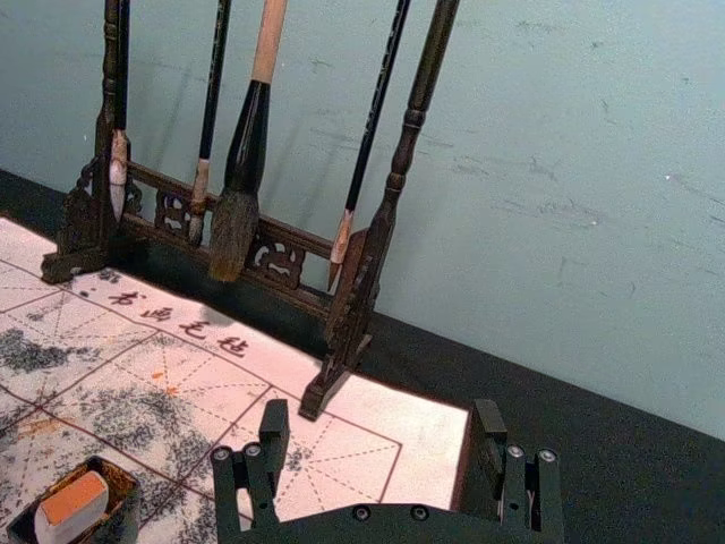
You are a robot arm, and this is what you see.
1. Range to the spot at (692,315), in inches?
15.0 in, roughly.
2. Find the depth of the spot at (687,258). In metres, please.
It's roughly 0.369 m from the lens.
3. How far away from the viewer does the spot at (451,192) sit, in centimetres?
41.1 cm or so.
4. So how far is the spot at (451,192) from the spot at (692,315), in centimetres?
Around 23.3 cm.
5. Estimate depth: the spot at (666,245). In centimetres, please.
Around 37.1 cm.
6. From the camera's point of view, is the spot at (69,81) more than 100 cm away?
No
